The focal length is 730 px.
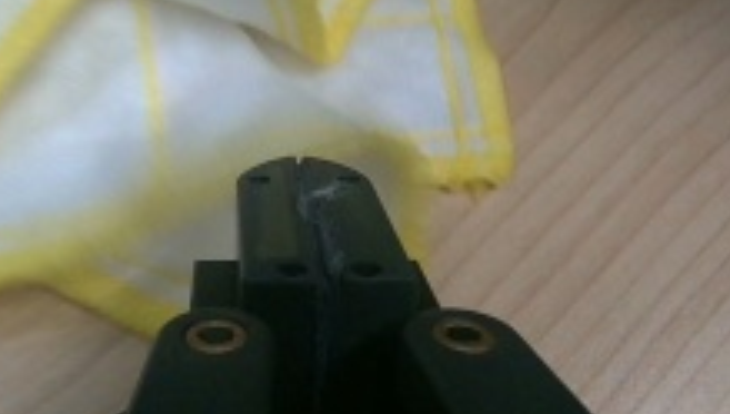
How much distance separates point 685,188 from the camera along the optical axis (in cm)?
17.1

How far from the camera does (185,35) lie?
0.15 metres

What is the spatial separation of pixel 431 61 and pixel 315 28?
34mm

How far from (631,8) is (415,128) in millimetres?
74

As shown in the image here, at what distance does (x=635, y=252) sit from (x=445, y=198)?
39mm

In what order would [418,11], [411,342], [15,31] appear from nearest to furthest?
[411,342], [15,31], [418,11]

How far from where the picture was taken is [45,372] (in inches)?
4.94

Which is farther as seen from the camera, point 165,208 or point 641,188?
point 641,188

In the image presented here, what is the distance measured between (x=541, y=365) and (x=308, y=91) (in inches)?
4.05

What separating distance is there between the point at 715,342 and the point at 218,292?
10.7cm

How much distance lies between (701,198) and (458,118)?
0.177 ft

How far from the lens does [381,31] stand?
0.18 meters

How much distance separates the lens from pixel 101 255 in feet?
0.43

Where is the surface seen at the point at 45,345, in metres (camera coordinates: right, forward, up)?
(-0.060, 0.128, -0.026)

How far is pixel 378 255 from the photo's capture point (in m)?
0.09

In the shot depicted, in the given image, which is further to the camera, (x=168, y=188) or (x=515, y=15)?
(x=515, y=15)

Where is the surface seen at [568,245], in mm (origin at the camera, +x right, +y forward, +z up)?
(40, 158, -8)

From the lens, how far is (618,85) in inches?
7.22

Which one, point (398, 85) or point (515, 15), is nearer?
point (398, 85)

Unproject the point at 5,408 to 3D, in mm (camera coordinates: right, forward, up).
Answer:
(-64, 121, -36)

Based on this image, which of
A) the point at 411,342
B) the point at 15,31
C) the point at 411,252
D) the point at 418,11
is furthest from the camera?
the point at 418,11

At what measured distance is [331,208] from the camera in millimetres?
96

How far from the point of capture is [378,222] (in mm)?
93
